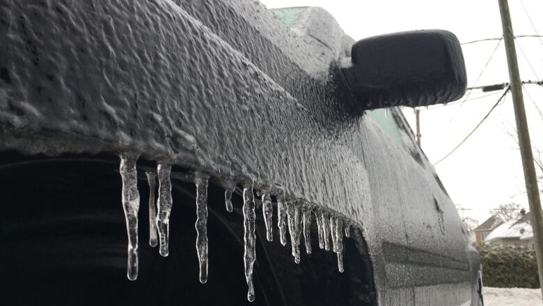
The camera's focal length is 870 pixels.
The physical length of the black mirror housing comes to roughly 0.21 m.
